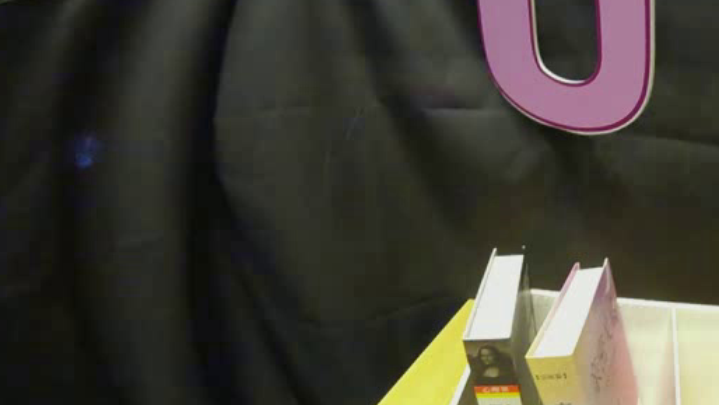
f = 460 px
How far does point [574, 84] lie from the point of view of this shot? Give it in cm. No need to be exact. about 46 cm
What distance is point [210, 238] from the camera at? Give it in cm. No need to be exact. about 60 cm
depth of point [694, 198]
Give it in cm. No need to be exact. about 42 cm
I want to know how far point [557, 46] is from the camera. Give it in cm. No need to be exact. about 46 cm
In this picture, how far from the camera is point [230, 154]? Give it in cm. No need to be exact. about 60 cm
Depth estimate for point [265, 320], please. Give it in cm. No need to be exact. about 66 cm
What depth does the camera see point [234, 114] at? Give it in cm. No need to be exact. about 59 cm
